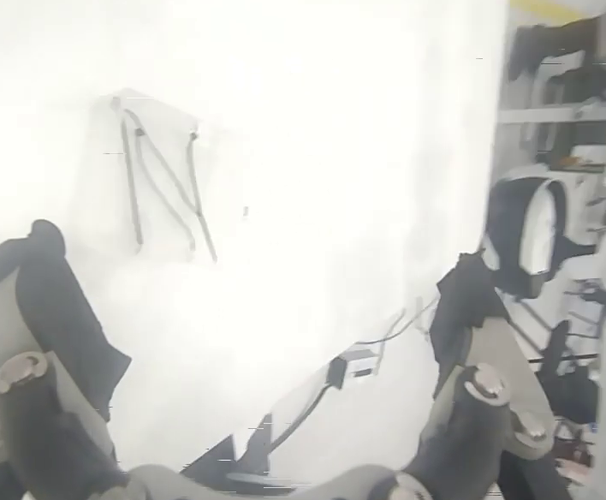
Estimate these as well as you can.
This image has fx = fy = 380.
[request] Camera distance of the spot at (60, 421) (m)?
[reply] 0.069m
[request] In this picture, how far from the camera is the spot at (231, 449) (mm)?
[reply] 817mm
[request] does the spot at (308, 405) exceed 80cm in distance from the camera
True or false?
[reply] true
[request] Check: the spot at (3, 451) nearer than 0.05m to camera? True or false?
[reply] false
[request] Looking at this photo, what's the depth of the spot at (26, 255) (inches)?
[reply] 3.6in
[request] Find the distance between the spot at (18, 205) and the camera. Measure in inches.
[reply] 8.1in
